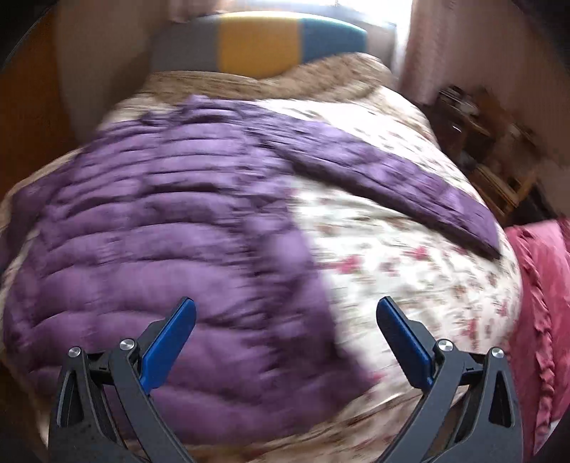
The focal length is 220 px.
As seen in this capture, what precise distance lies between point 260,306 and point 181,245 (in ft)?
0.344

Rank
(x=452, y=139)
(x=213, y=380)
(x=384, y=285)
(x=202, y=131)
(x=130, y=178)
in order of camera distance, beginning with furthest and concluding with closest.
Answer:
(x=452, y=139)
(x=202, y=131)
(x=130, y=178)
(x=384, y=285)
(x=213, y=380)

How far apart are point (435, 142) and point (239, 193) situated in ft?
2.706

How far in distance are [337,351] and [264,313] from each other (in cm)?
6.2

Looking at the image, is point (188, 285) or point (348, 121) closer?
point (188, 285)

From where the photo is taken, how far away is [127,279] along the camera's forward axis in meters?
0.169

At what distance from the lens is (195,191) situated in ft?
0.845

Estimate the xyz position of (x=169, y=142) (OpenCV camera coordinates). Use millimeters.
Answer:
(-221, -183, 349)

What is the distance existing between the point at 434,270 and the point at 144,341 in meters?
0.284

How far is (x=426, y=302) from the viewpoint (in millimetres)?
193

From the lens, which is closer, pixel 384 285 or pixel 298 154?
pixel 384 285

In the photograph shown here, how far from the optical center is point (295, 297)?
0.158 m

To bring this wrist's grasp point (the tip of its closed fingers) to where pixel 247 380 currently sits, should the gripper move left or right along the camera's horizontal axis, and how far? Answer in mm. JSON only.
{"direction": "left", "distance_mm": 27}

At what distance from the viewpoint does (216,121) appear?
383 mm

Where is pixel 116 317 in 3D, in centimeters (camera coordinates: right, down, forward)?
(-14.5, 6.8, 13.9)

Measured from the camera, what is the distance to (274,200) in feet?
0.818

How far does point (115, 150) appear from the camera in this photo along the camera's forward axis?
321mm

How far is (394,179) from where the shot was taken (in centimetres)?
30.6

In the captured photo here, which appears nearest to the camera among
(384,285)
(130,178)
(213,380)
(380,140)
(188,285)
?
(213,380)

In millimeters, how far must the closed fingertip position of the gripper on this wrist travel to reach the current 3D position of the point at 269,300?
38

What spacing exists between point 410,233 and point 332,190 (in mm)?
124

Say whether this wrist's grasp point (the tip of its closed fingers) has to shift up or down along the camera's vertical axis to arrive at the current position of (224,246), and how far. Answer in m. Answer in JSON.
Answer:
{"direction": "up", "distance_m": 0.029}

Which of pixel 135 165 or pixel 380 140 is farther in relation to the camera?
pixel 380 140

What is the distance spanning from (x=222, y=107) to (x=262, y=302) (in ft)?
1.424

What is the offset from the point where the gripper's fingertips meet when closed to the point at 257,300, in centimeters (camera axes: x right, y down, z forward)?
(-2.3, 1.2, 3.8)

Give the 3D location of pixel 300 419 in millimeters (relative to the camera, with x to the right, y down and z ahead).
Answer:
(11, 124, 112)

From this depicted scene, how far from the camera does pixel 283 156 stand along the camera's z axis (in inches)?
12.18
